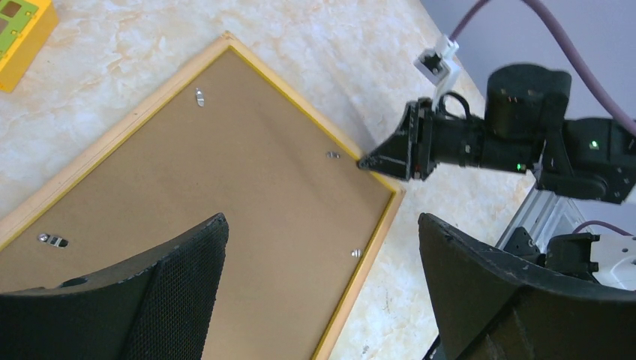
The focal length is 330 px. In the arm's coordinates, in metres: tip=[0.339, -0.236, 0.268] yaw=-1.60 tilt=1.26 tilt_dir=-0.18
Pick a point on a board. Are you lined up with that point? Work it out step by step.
Board: at (244, 157)
Going straight down, the gripper lands at: (225, 267)
Error right in the image ~ 0.007 m
Error up in the image ~ 0.132 m
Image right, in the arm's axes = (cos(yaw), sin(yaw)) = (cos(-1.60), sin(-1.60)) = (-0.029, -1.000)
Image up, in the arm's axes = (-sin(yaw), cos(yaw)) = (1.000, -0.029)
Move = error right * image right + error up * image up = 0.007 * (-0.029, -1.000) + 0.132 * (1.000, -0.029) = (0.132, -0.011) m
Target = tip + move = (0.339, -0.236) + (0.132, -0.011) = (0.471, -0.247) m
Length of the move = sqrt(0.132**2 + (-0.011)**2) = 0.132 m
Lined up (within 0.02 m)? 0.132 >= 0.02, so no
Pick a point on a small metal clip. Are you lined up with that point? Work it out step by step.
Small metal clip: at (197, 91)
Going straight down, the gripper lands at: (225, 267)
Error right in the image ~ -0.058 m
Error up in the image ~ 0.204 m
Image right, in the arm's axes = (cos(yaw), sin(yaw)) = (cos(-1.60), sin(-1.60)) = (-0.029, -1.000)
Image up, in the arm's axes = (-sin(yaw), cos(yaw)) = (1.000, -0.029)
Move = error right * image right + error up * image up = -0.058 * (-0.029, -1.000) + 0.204 * (1.000, -0.029) = (0.206, 0.052) m
Target = tip + move = (0.339, -0.236) + (0.206, 0.052) = (0.545, -0.184) m
Length of the move = sqrt(0.206**2 + 0.052**2) = 0.212 m
Lined up (within 0.02 m)? 0.212 >= 0.02, so no
